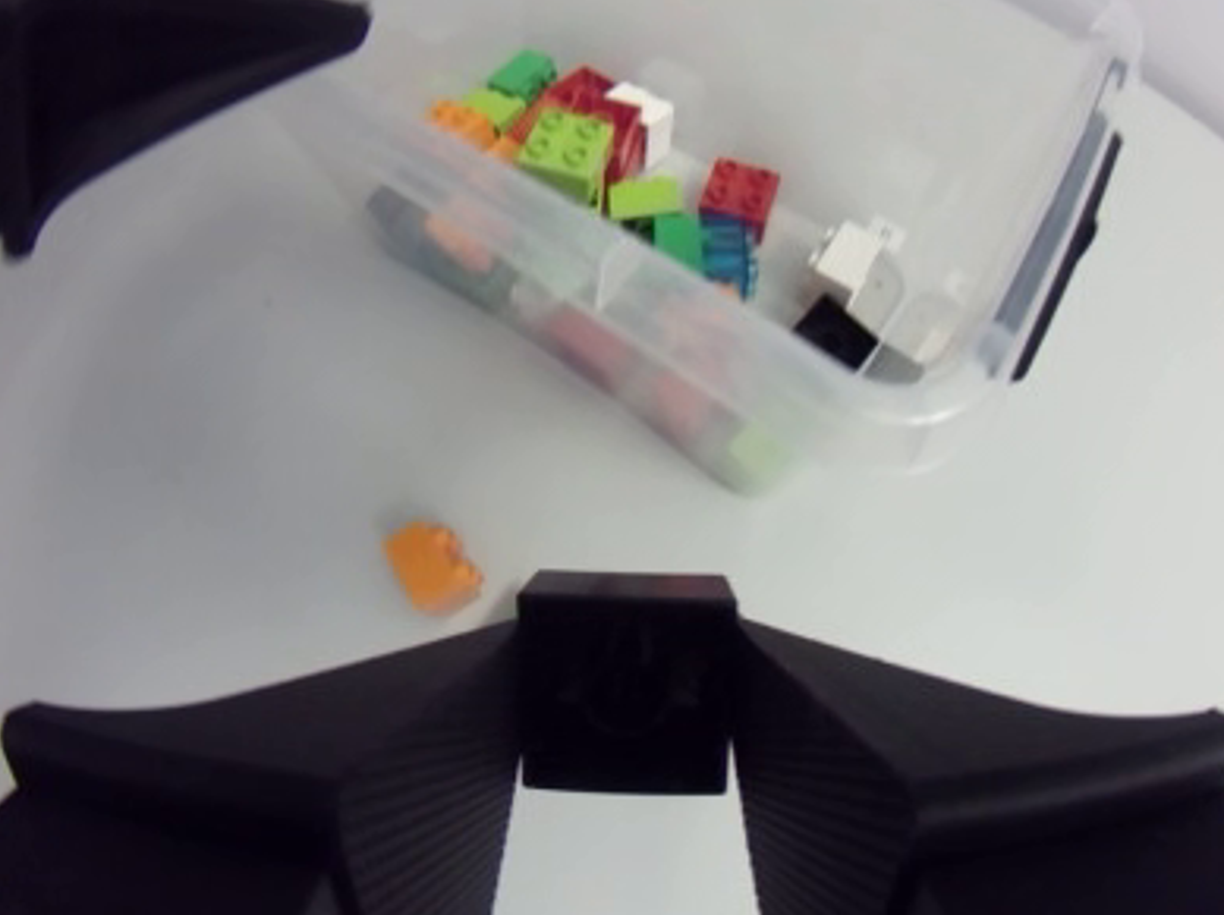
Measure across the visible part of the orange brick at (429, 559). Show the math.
True size ~ 3.6 cm
Edge pixels: (411, 522), (454, 607)
Size in pixels = sqrt((454 - 411)**2 + (607 - 522)**2) = 95 px
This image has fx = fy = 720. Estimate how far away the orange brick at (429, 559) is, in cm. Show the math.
Distance = focal length * true size / size in pixels = 720 * 3.6 / 95 = 27.3 cm
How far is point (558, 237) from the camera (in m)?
0.13
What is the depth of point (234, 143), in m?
0.37
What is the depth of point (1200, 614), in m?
0.26
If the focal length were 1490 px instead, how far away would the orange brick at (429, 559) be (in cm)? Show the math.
Distance = focal length * true size / size in pixels = 1490 * 3.6 / 95 = 56.5 cm
